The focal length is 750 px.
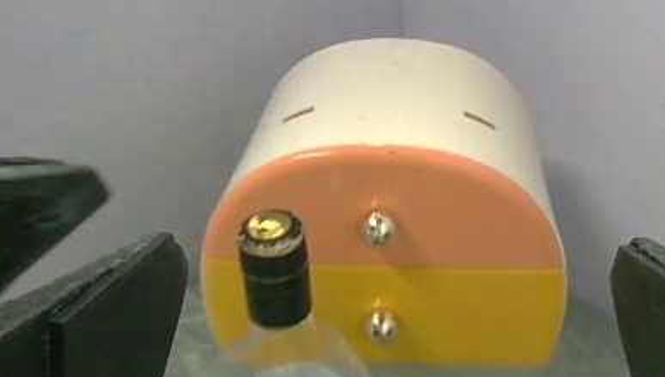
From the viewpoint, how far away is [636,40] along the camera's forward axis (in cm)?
53.6

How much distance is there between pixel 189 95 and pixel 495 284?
328 mm

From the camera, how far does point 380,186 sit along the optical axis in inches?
16.73

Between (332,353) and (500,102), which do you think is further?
(500,102)

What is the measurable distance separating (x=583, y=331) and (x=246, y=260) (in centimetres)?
41.6

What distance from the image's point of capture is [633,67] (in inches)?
21.49

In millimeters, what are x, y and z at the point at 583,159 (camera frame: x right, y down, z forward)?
(216, -25, 620)

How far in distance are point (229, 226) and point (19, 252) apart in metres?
0.28

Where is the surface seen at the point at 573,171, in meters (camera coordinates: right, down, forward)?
(0.211, -0.015, 0.631)

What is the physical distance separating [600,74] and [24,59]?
0.43 meters

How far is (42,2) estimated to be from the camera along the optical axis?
54.8 cm

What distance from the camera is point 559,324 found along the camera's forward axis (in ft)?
1.52

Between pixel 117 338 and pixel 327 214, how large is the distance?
1.032 feet

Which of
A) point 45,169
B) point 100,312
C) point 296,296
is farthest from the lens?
point 296,296

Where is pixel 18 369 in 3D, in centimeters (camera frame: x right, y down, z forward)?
(-3.8, 2.2, 9.7)

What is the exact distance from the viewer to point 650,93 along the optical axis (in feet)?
1.77

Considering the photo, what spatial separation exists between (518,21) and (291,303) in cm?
40.2

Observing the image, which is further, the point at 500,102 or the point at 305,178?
the point at 500,102

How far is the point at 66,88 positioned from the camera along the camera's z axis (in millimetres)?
584

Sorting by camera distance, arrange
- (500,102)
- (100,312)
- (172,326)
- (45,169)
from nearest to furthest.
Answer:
(100,312) → (172,326) → (45,169) → (500,102)

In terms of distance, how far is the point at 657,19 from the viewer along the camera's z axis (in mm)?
515

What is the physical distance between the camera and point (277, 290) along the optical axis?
32.1 cm

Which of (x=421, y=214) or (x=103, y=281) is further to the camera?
(x=421, y=214)
